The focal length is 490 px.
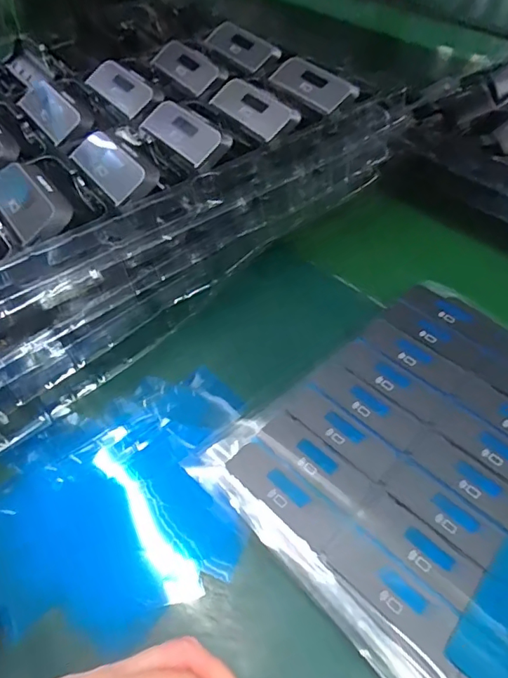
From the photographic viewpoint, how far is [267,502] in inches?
10.79

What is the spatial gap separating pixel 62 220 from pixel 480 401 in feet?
0.91

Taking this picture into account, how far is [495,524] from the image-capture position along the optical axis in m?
0.27

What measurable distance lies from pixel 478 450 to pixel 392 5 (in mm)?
914

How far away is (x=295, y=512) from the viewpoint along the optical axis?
0.27 meters

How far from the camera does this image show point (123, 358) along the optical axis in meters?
0.35

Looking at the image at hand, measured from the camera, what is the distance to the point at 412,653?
0.23 meters

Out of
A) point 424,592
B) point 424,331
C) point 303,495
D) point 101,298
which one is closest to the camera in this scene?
point 424,592

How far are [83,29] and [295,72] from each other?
0.23 m

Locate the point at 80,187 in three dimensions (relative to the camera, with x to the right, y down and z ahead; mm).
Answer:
(-112, -98, 316)

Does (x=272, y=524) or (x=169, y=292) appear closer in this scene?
(x=272, y=524)

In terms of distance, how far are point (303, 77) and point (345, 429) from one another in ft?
0.90

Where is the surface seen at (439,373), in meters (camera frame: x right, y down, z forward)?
(0.124, 0.023, 0.328)

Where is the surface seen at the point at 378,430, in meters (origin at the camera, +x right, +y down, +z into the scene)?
(0.077, 0.056, 0.302)

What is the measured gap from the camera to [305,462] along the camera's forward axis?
288 mm

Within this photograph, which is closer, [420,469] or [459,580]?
[459,580]

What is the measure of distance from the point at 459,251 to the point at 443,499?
0.941ft

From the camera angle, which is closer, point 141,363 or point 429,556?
point 429,556

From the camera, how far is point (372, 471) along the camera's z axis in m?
0.28

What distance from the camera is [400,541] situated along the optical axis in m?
0.26

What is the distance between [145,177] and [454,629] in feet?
0.97

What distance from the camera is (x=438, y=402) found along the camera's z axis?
0.31 m

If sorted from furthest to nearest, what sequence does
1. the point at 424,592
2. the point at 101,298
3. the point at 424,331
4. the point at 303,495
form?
the point at 424,331 → the point at 101,298 → the point at 303,495 → the point at 424,592
